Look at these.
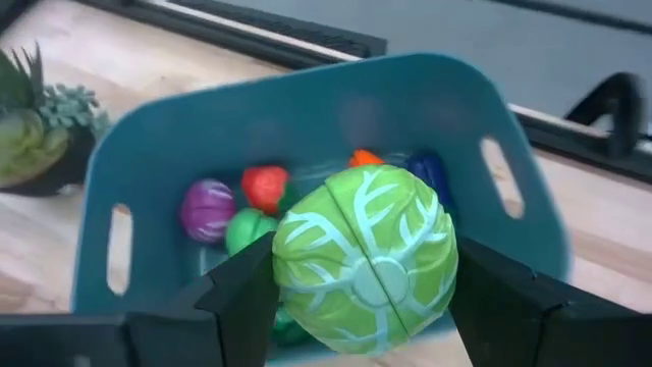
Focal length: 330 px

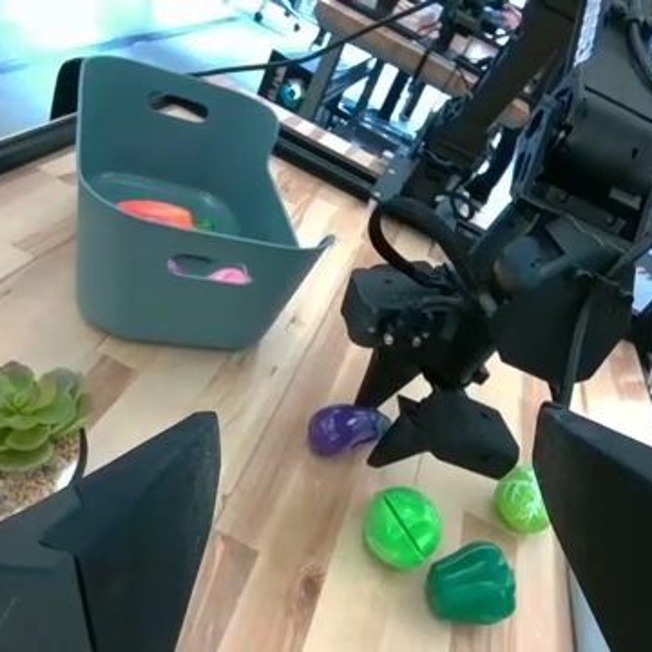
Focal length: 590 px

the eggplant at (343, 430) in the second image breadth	1.3 in
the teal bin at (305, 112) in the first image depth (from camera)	10.7 in
